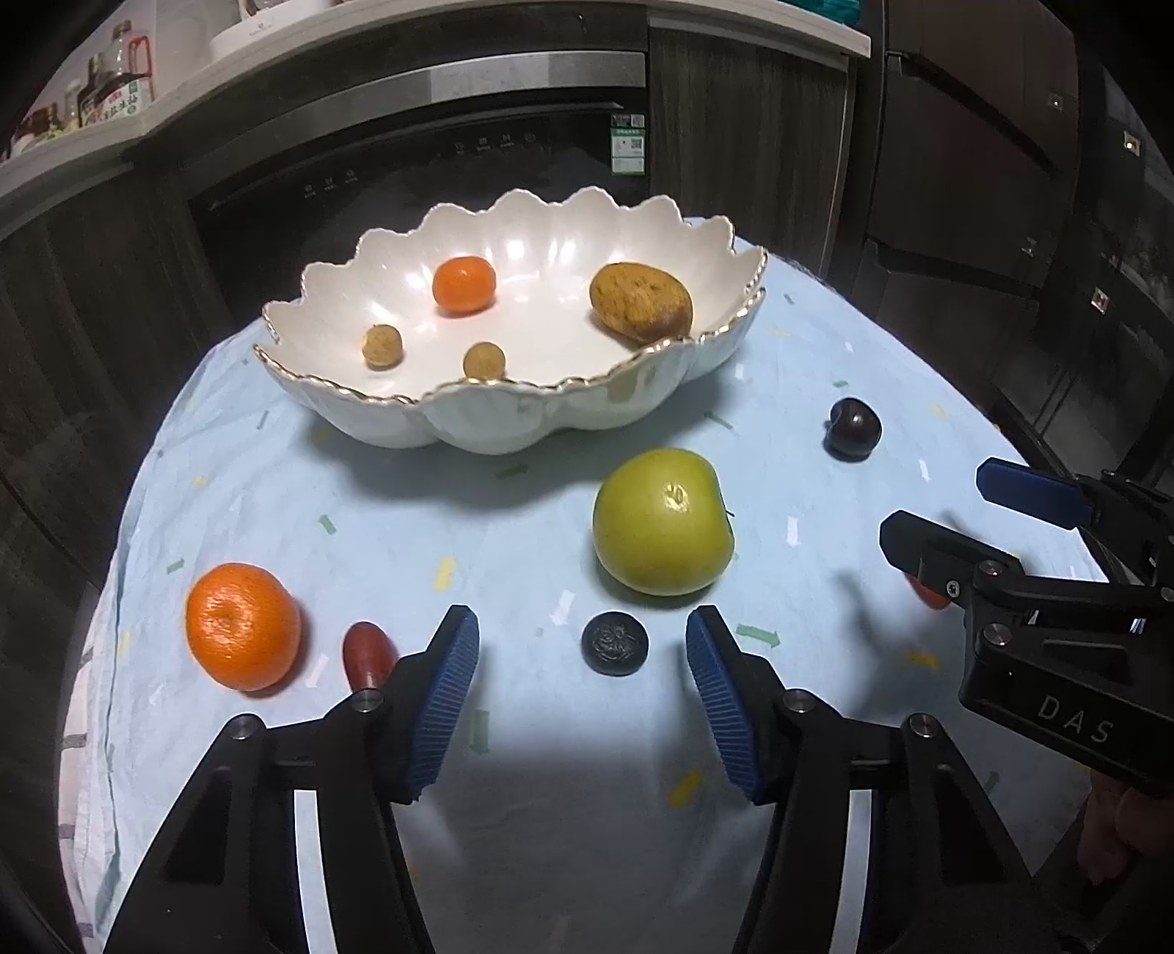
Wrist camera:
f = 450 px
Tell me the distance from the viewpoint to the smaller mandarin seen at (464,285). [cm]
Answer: 26.5cm or so.
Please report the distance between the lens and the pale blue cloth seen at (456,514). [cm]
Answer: It's about 18.3cm away.
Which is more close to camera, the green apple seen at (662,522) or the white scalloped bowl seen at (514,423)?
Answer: The green apple is closest.
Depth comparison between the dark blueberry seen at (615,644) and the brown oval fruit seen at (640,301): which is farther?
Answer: The brown oval fruit is deeper.
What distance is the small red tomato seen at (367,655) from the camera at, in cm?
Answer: That's 12.8cm.
